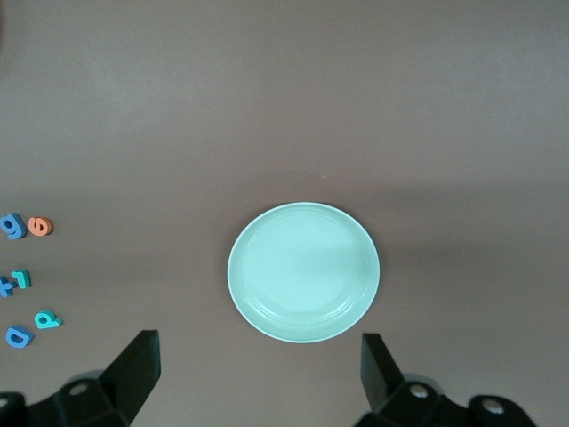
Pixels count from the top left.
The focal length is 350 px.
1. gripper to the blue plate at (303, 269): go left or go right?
Right
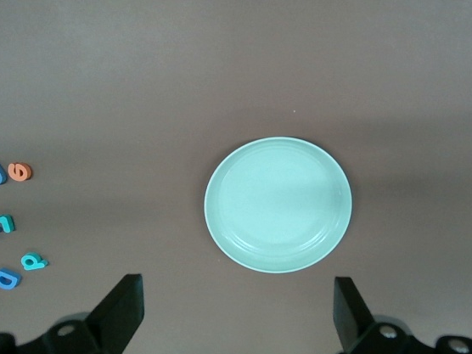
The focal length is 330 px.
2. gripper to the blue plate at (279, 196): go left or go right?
Right
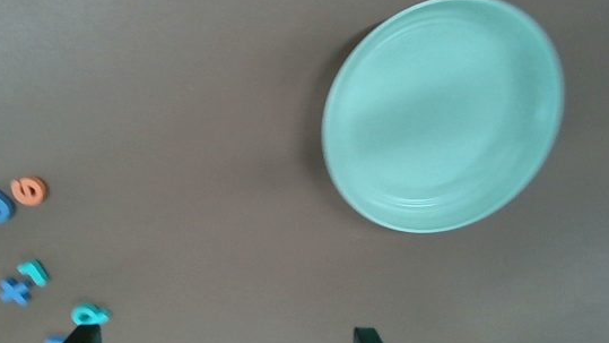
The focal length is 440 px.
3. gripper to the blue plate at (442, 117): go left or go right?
Right
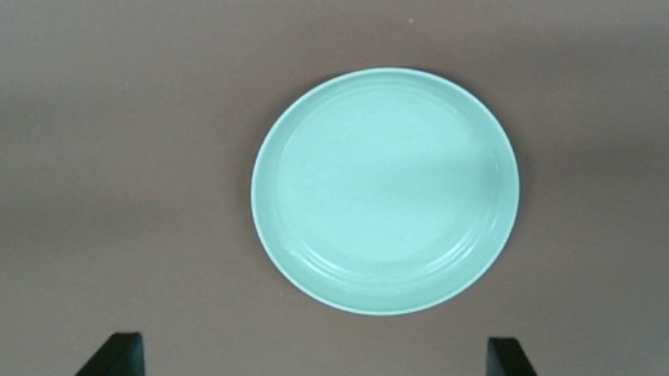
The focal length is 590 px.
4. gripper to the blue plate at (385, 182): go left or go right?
Right
